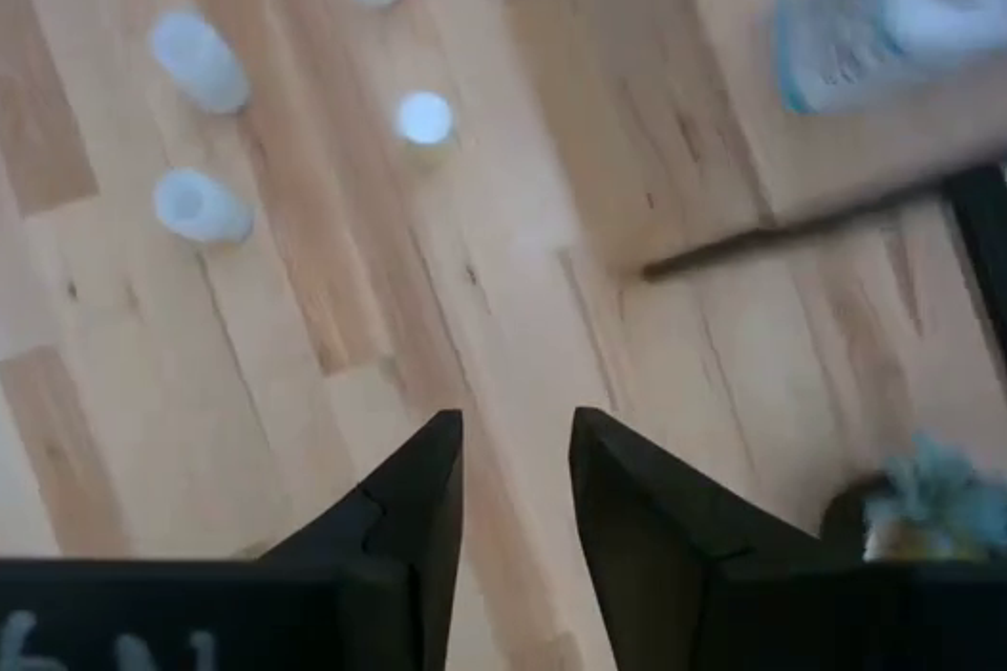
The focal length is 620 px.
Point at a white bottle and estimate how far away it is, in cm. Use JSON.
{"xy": [192, 50], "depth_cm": 31.6}
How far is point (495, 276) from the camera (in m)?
0.371
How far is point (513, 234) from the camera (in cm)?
37.2
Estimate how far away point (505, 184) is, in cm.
37.1
